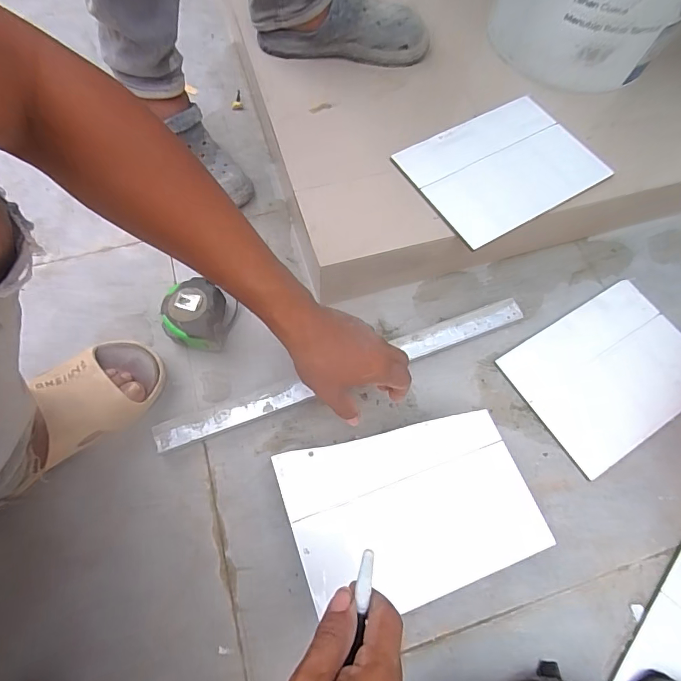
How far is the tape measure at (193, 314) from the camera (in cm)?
55.3
